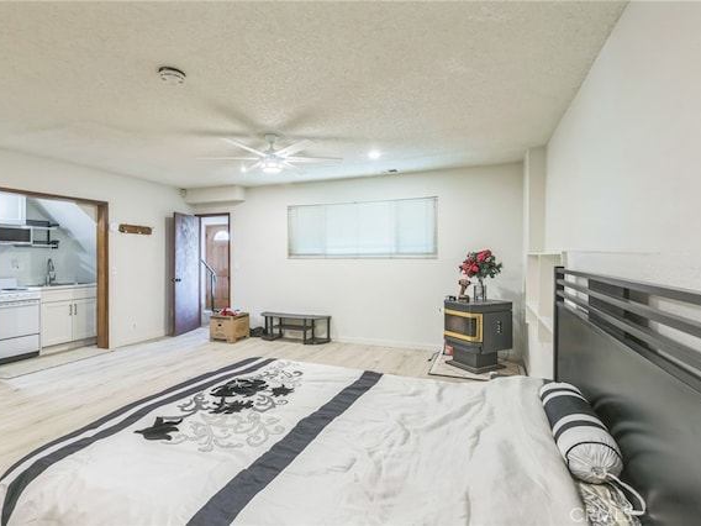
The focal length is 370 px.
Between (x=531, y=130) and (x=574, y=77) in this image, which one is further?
(x=531, y=130)

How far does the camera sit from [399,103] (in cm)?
288

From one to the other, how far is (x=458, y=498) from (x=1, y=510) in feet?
5.42

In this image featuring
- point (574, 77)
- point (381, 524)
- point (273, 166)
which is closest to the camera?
point (381, 524)

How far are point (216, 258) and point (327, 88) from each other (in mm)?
6774

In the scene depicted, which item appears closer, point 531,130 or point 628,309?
point 628,309

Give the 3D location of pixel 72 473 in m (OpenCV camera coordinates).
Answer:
(-1.00, 0.75, 1.30)

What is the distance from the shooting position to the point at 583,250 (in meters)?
2.42

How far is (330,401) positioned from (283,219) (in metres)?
4.65

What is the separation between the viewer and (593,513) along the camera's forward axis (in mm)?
1098

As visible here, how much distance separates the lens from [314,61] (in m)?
2.24

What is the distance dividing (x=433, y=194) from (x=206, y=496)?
4.79 meters

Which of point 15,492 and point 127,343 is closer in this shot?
point 15,492

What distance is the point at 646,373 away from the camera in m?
1.16

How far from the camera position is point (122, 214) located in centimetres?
554

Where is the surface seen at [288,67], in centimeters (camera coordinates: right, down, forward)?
(-40, -124, 231)

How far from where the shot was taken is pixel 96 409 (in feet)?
10.4

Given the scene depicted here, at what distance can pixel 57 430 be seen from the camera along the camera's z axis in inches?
110

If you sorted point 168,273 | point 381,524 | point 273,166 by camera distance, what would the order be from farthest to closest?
point 168,273, point 273,166, point 381,524

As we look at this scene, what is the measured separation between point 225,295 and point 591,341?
25.8 ft

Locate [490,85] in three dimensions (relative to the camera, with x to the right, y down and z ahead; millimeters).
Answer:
(984, -1248, 2598)

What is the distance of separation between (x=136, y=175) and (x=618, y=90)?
5.98 m

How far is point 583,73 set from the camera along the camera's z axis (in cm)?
239
